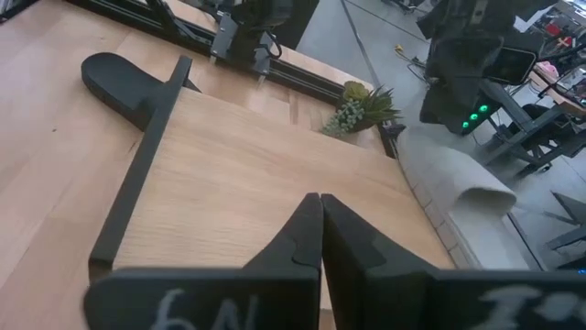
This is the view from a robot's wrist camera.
Find the distance between the spot at pixel <523, 175> and the camera. In millimeters, please. A rough figure will do.
~3372 millimeters

What's the camera's distance to the spot at pixel <529, 115> (millimeters)? A rough figure will do.
~3009 millimeters

Which one's further back, the spot at pixel <116, 294> or the spot at pixel <363, 294>?
the spot at pixel <363, 294>

Can you estimate how far the spot at pixel <116, 294> is from the spot at pixel <27, 206> (millimeters)? A rough figure will do.
~360 millimeters

Camera-wise, the spot at pixel <27, 206> or the spot at pixel <182, 137>, which is closer?
the spot at pixel <182, 137>

Range to the spot at pixel <372, 264> (millimeters)? A rough figure will do.
~61 millimeters

What's the 3D distance the spot at pixel <372, 264> to the spot at pixel <529, 115> (millimeters)? A rough figure will do.
~3847 millimeters

